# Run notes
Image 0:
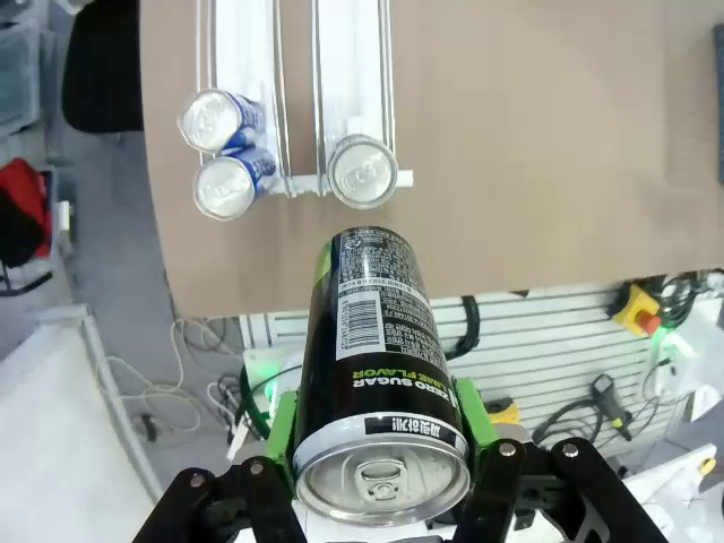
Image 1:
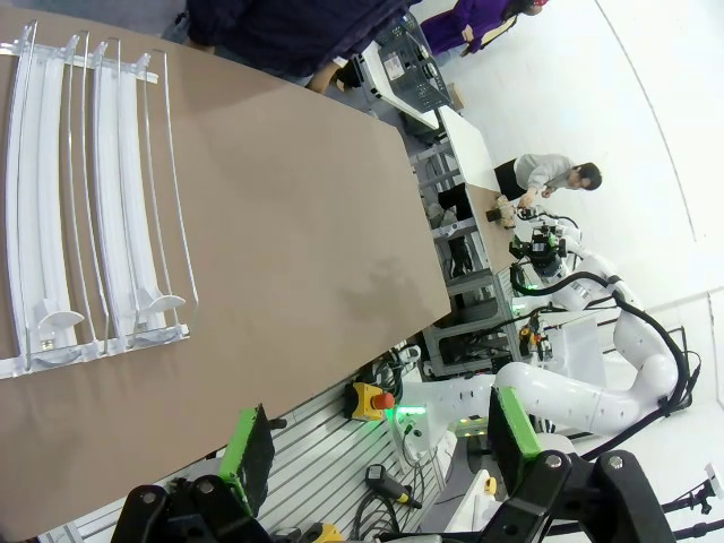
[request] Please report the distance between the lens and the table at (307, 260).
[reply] About 27.5 inches from the camera.
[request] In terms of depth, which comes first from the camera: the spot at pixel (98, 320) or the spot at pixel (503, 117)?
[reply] Going with the spot at pixel (98, 320).
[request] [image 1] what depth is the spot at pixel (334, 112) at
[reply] I'd estimate 35.4 inches.
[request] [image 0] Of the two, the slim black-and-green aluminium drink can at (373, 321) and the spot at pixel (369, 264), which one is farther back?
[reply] The spot at pixel (369, 264) is further away.
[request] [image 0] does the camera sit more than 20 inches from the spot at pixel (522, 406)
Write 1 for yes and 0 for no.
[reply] 1
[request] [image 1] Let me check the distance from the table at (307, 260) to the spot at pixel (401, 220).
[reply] Estimated: 17.4 inches.
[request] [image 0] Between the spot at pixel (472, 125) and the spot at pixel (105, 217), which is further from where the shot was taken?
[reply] The spot at pixel (105, 217), I'd say.
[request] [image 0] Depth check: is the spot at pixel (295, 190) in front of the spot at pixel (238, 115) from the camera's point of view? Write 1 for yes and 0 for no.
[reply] 0
